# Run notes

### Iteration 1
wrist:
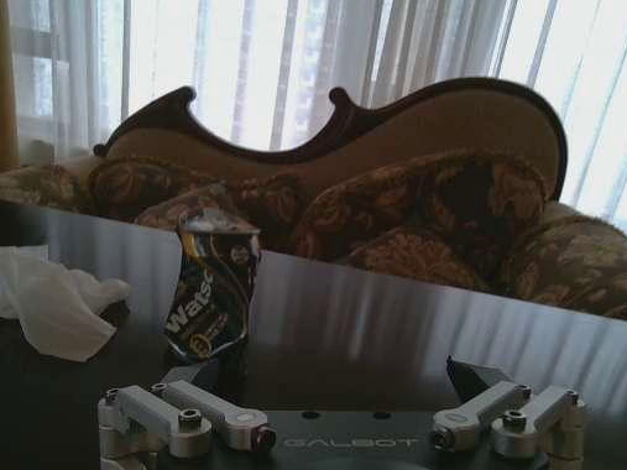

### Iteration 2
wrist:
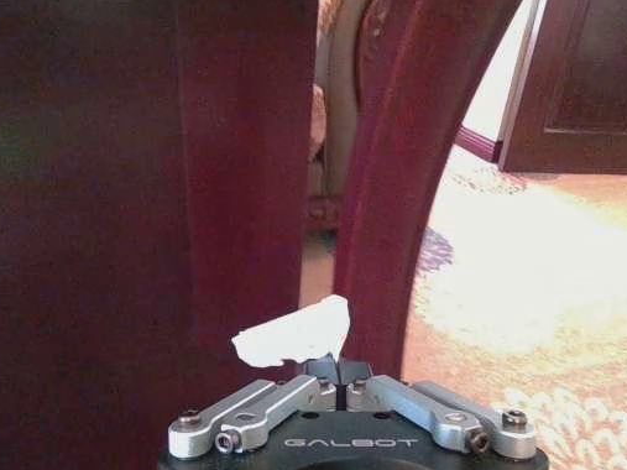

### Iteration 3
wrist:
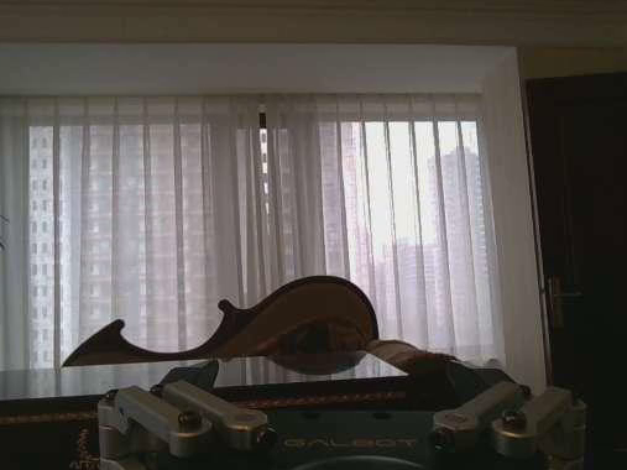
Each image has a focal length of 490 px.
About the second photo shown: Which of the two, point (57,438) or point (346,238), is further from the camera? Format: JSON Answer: {"value": "point (57,438)"}
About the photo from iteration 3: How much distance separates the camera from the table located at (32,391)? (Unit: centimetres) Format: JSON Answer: {"value_cm": 90.7}
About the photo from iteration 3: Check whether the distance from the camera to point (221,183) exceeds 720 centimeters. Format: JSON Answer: {"value": false}
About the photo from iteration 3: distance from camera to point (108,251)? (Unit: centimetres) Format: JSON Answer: {"value_cm": 303.4}
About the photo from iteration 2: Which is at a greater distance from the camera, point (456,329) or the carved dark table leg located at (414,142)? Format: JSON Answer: {"value": "point (456,329)"}
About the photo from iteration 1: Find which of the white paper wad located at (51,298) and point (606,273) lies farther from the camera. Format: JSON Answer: {"value": "point (606,273)"}
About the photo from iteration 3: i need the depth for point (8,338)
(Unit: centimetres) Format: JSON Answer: {"value_cm": 290.2}
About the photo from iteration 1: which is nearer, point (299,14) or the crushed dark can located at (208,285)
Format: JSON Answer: {"value": "crushed dark can located at (208,285)"}
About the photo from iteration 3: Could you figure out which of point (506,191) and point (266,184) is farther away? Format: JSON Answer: {"value": "point (266,184)"}
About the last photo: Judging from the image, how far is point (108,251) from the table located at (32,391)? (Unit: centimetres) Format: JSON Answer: {"value_cm": 226.6}
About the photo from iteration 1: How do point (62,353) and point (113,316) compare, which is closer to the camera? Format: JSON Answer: {"value": "point (62,353)"}
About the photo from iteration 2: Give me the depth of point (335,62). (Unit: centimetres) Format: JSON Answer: {"value_cm": 103.7}
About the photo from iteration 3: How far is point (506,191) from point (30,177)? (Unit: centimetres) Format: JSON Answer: {"value_cm": 287.7}
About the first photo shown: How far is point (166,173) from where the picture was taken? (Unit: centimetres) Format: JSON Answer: {"value_cm": 158.2}
